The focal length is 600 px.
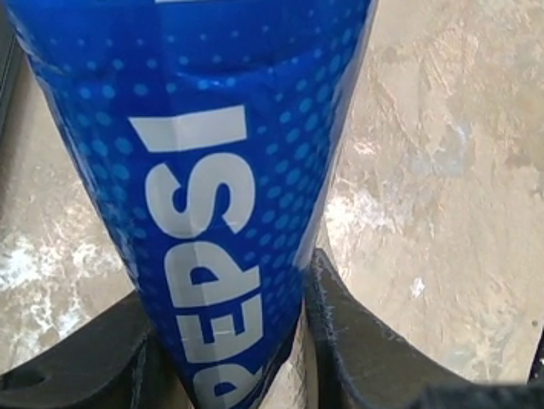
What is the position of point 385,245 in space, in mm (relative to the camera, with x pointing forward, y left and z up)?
(292, -55, -20)

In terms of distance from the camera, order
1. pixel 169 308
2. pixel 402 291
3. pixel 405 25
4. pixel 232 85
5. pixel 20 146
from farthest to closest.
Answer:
pixel 405 25 > pixel 402 291 > pixel 20 146 > pixel 169 308 > pixel 232 85

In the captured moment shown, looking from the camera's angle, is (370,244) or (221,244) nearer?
(221,244)

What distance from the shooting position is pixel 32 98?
0.265m

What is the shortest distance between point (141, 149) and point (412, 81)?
269mm

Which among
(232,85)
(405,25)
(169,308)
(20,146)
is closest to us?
(232,85)

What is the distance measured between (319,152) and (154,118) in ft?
0.079

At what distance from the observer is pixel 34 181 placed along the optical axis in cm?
25.9

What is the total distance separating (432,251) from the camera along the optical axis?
297 millimetres

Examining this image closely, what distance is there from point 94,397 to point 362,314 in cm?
4.9

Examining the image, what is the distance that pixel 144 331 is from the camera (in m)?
0.092

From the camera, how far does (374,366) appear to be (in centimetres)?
7.7

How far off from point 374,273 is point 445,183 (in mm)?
61

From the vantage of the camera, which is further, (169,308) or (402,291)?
(402,291)

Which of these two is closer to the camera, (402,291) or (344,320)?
(344,320)

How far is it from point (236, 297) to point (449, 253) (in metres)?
0.235

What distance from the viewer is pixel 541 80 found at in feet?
1.080

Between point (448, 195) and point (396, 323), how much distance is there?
0.232ft

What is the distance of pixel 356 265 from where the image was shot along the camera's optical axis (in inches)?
11.31

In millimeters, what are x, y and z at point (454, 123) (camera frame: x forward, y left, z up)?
(312, -97, 43)

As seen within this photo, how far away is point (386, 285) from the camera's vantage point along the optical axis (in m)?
0.289

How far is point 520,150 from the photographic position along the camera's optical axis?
318mm

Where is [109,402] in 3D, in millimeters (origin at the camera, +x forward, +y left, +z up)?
(63, 17, -20)
